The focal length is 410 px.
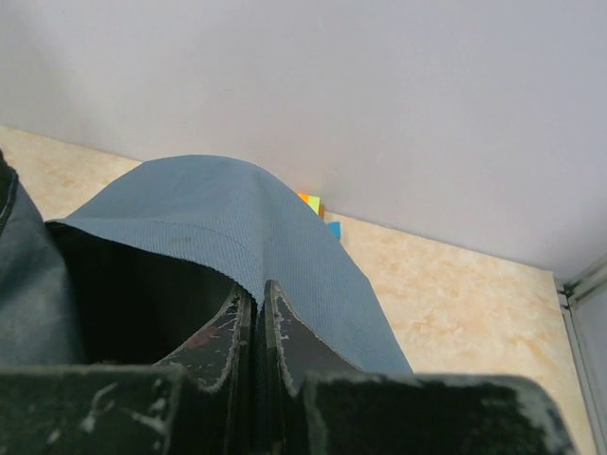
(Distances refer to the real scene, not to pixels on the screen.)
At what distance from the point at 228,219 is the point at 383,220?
23.23 inches

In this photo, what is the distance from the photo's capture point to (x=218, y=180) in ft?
0.647

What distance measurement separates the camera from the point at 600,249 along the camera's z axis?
2.269 feet

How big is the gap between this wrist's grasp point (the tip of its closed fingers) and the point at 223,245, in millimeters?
20

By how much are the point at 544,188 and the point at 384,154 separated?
0.236 m

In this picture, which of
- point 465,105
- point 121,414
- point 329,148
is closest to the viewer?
point 121,414

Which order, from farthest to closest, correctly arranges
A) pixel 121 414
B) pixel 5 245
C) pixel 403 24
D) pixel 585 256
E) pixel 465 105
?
pixel 585 256 → pixel 465 105 → pixel 403 24 → pixel 5 245 → pixel 121 414

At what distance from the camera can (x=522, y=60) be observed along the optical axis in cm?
49.5

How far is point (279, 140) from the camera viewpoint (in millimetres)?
639

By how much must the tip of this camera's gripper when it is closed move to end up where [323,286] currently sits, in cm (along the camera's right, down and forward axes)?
(2.5, 0.5, 3.9)

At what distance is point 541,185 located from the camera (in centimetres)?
61.9

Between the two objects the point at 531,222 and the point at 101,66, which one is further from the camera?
the point at 531,222

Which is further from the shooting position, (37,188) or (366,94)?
(37,188)

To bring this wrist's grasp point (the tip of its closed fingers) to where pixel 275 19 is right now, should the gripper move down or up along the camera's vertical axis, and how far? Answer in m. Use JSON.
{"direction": "up", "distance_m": 0.278}

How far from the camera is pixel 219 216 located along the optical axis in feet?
0.536

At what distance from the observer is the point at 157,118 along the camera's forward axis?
25.40 inches

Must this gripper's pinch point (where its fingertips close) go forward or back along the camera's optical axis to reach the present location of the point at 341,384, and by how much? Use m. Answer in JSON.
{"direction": "back", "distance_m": 0.115}

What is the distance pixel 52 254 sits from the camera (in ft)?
0.624

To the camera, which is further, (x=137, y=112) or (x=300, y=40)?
(x=137, y=112)

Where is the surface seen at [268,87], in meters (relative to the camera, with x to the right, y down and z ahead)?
(-0.049, -0.196, 0.573)

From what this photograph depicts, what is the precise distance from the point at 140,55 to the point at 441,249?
57.0cm

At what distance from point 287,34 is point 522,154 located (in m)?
0.358

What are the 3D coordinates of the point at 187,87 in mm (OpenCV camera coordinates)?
(-172, -206, 594)

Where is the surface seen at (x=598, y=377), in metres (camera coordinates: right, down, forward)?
(0.452, 0.231, 0.658)

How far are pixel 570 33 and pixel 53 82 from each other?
0.707 m

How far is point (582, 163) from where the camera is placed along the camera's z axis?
1.910ft

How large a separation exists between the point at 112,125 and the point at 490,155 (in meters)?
0.595
